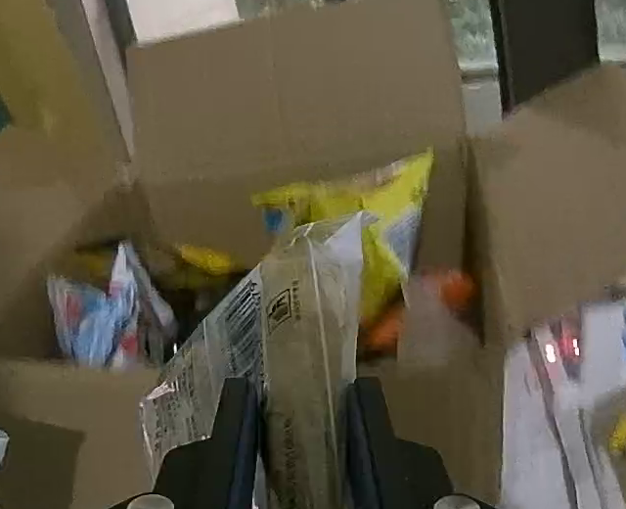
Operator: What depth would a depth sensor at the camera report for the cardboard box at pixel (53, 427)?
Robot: 27.5 cm
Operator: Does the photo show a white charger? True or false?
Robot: False
